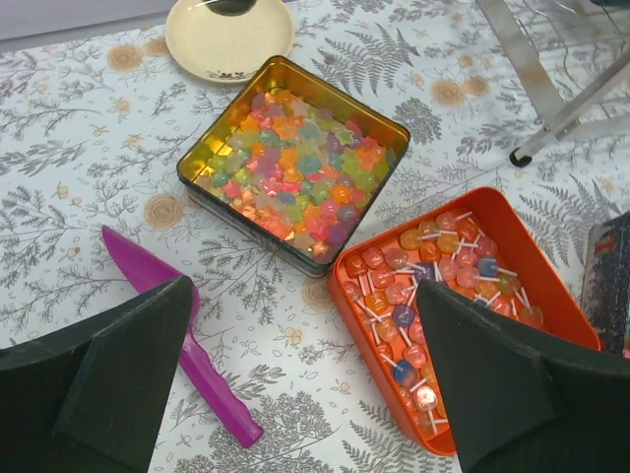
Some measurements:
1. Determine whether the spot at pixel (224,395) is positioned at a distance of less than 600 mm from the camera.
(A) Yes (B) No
(A)
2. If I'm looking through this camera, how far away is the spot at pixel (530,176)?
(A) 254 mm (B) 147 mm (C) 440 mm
(C)
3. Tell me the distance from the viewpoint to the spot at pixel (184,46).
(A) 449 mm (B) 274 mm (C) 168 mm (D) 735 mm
(A)
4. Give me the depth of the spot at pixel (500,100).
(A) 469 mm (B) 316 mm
(A)
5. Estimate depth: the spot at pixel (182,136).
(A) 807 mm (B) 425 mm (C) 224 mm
(B)
